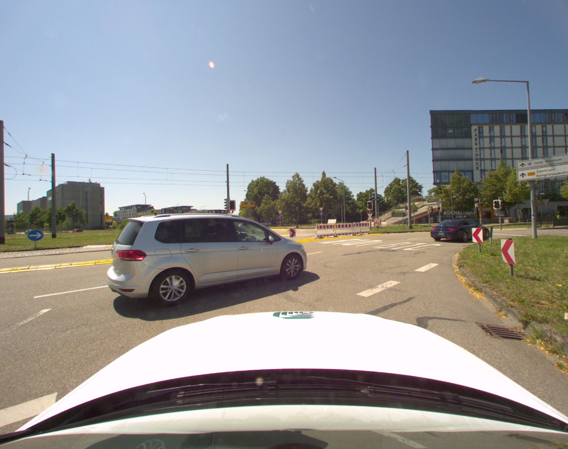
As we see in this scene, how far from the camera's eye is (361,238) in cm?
1856

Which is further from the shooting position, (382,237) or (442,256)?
(382,237)

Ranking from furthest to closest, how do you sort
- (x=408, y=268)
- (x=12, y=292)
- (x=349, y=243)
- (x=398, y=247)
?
(x=349, y=243), (x=398, y=247), (x=408, y=268), (x=12, y=292)

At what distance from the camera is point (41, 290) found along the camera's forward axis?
563cm

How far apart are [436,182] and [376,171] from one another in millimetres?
38060

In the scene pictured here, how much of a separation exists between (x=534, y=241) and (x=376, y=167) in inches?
968

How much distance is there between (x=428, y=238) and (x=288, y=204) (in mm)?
44169

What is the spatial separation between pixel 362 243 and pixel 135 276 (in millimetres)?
12275

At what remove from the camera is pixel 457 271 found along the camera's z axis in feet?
21.6

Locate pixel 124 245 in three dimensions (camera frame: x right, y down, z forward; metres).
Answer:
(-2.61, 0.33, 4.19)

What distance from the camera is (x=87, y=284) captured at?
3.84 metres

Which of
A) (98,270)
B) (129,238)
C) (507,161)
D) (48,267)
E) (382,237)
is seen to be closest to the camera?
(98,270)

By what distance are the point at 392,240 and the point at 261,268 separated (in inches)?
507

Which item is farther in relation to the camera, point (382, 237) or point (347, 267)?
point (382, 237)

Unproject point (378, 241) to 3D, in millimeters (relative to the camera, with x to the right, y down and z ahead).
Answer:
(6032, 1038, 15904)

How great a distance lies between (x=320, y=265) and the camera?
7897 mm

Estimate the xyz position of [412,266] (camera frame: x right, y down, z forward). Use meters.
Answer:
(3.89, 1.25, 7.53)

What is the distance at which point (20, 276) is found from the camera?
23.4 feet

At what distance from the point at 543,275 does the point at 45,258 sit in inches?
642

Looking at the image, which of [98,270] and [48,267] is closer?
[98,270]

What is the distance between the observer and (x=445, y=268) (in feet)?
23.5

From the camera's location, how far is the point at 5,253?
12105 millimetres

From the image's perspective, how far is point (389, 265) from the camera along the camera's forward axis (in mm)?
7653
